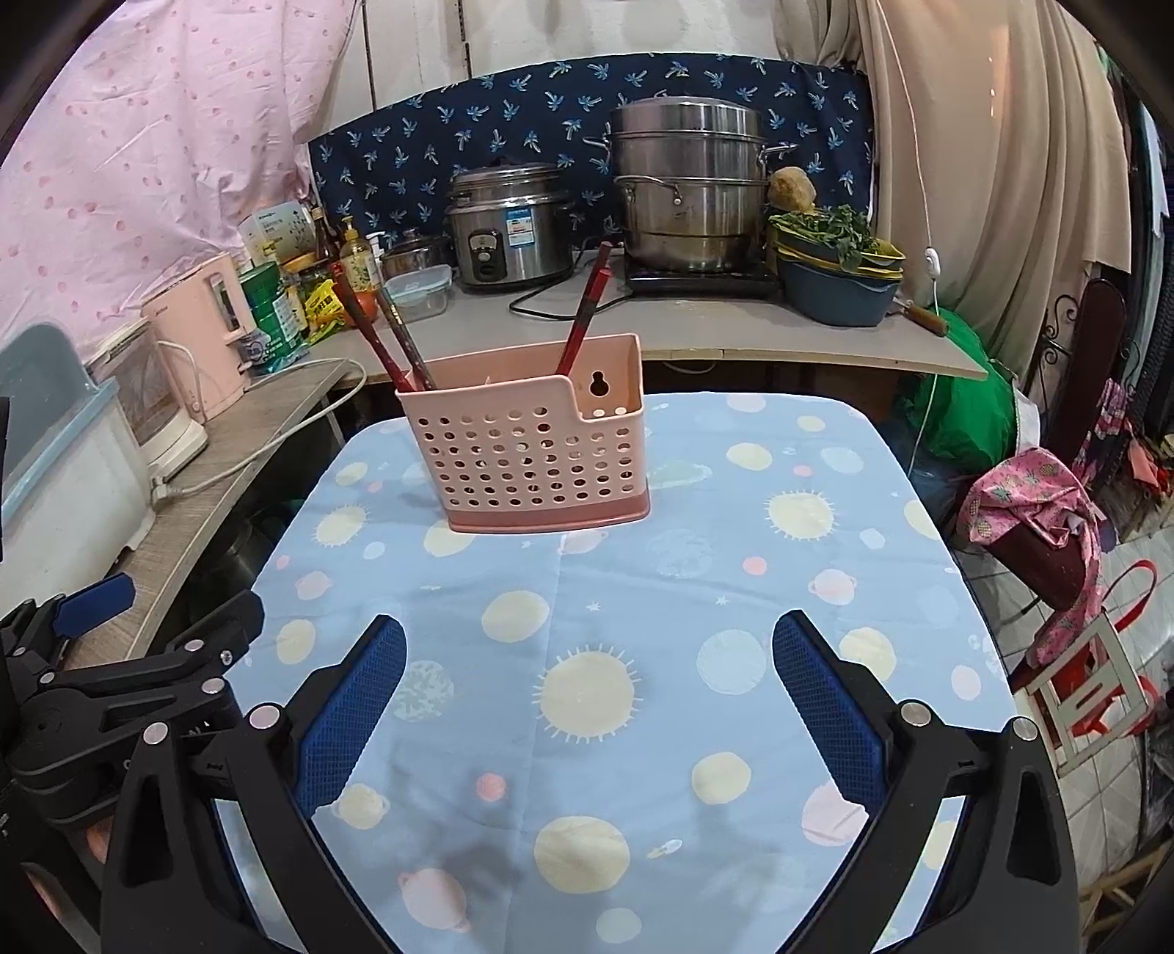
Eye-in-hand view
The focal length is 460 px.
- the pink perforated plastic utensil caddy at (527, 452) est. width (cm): 17.8
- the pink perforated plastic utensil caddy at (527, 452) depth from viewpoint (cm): 34.2
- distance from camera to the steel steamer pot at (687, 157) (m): 0.566
